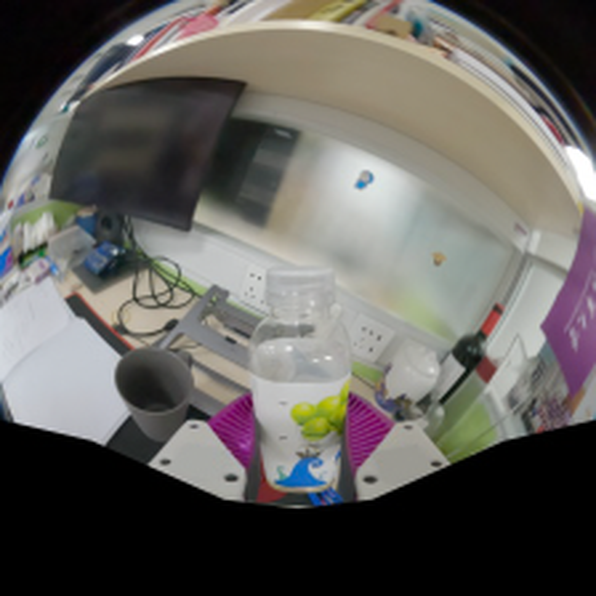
What's the range from the camera to the pale table seen at (142, 291)? Reply in plain English.
=> The pale table seen at (142, 291) sits about 42.8 centimetres away.
Tell me the distance between the camera and the spot at (437, 174). Reply in plain English.
=> 31.5 centimetres.
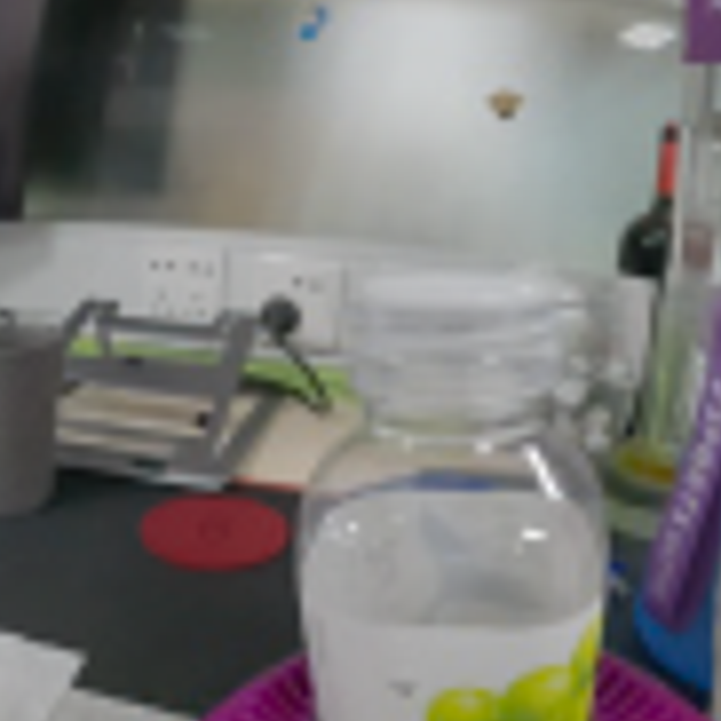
What's the range from the camera to the spot at (408, 146)? Reply in plain English.
=> The spot at (408, 146) sits about 62.0 centimetres away.
Tell me the distance between the camera and the spot at (717, 455). Reply in plain English.
=> 22.0 centimetres.
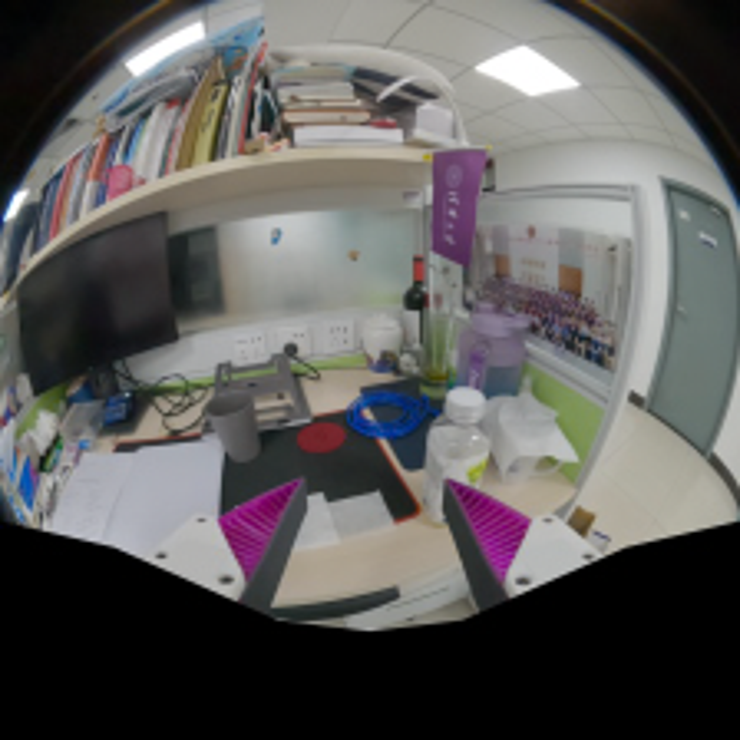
What's the range from the camera to the red disc seen at (322, 434)? Reply in plain English.
=> The red disc seen at (322, 434) sits about 49.8 centimetres away.
Tell me the distance between the camera and the blue bowl seen at (394, 411). Reply in plain English.
=> 56.6 centimetres.
